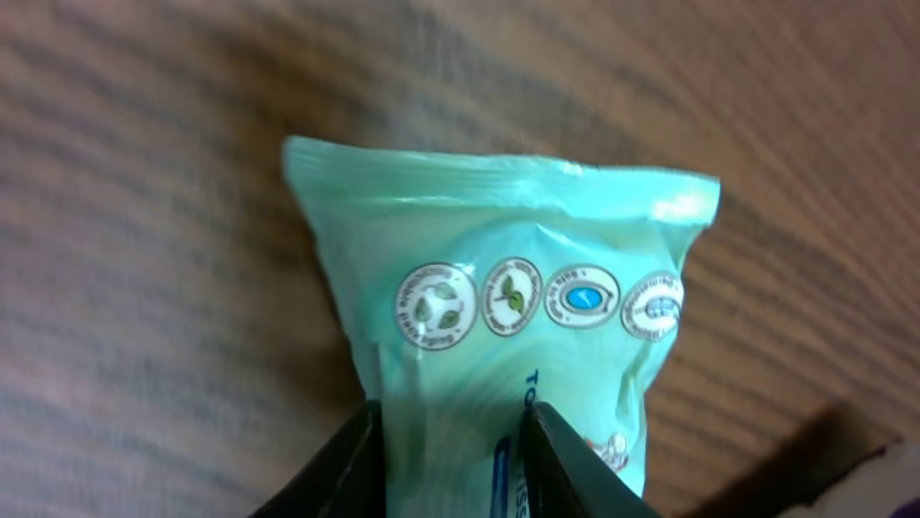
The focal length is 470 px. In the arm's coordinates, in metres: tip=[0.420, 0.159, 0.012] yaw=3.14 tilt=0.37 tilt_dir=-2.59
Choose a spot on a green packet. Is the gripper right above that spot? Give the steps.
Green packet: pixel (503, 258)
Spot straight below the gripper: (454, 428)
Offset right in the picture ≈ 0.009 m
Offset up in the picture ≈ 0.035 m
Picture right, in the arm's axes = (cos(yaw), sin(yaw)) = (cos(3.14), sin(3.14)) = (-1.000, 0.002)
Picture up, in the arm's axes = (-sin(yaw), cos(yaw)) = (-0.002, -1.000)
Move = offset right · picture right + offset up · picture up = 0.009 · (-1.000, 0.002) + 0.035 · (-0.002, -1.000) = (-0.009, -0.035) m
New position = tip + move = (0.420, 0.159) + (-0.009, -0.035) = (0.411, 0.124) m
Distance to move = √((-0.009)² + (-0.035)²) = 0.036 m
Lined up (within 0.02 m)? 0.036 ≥ 0.02, so no
